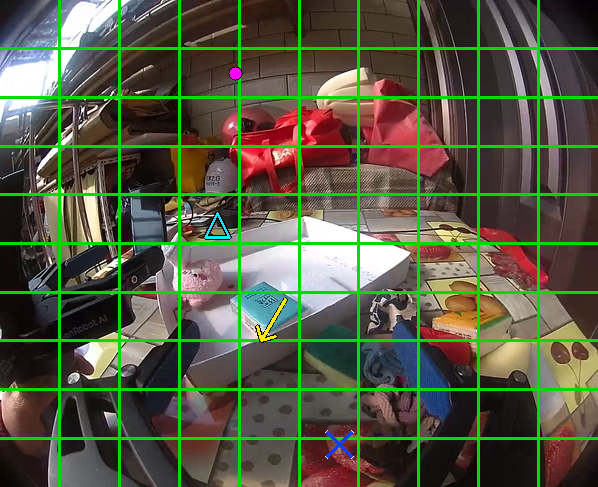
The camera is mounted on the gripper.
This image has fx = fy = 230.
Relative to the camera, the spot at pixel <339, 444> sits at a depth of twelve centimetres.
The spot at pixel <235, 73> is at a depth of eighty-seven centimetres.
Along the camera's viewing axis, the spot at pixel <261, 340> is seventeen centimetres out.
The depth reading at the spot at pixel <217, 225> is sixty-one centimetres.
